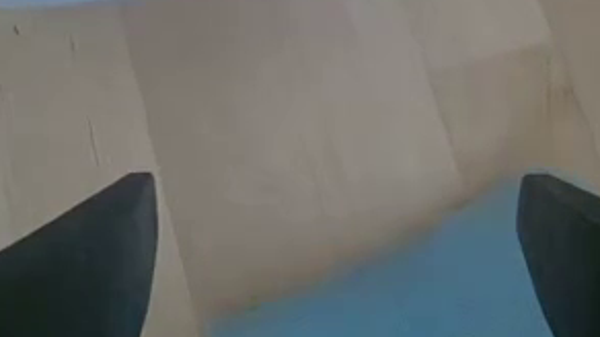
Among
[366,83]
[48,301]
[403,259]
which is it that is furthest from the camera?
[366,83]

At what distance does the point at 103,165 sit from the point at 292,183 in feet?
0.19

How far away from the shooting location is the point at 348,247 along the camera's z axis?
0.679ft

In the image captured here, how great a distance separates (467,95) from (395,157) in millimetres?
32

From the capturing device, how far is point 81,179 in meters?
0.20

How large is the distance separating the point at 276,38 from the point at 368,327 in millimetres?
94

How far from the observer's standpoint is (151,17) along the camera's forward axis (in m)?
0.21

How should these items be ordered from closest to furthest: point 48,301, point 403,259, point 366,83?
point 48,301
point 403,259
point 366,83

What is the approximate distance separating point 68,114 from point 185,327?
0.07 metres

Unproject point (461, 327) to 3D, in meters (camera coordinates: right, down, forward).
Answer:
(0.044, 0.044, 0.189)

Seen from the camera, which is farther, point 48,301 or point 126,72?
point 126,72

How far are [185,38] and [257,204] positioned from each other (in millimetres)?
59

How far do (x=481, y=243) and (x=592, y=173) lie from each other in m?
0.05

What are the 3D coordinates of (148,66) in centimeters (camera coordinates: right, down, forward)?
(-4.8, -3.3, 20.9)

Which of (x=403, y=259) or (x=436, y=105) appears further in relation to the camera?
(x=436, y=105)

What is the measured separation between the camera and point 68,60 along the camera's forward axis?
20.7 cm

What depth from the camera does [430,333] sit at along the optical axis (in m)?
0.19

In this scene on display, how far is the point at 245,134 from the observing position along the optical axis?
20.9 cm

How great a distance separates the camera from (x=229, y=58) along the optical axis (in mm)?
212

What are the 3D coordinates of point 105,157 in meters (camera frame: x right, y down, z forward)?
(-0.060, -0.004, 0.203)

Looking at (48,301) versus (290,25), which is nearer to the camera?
(48,301)

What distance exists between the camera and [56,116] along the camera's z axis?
0.669 feet

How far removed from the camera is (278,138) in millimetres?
210
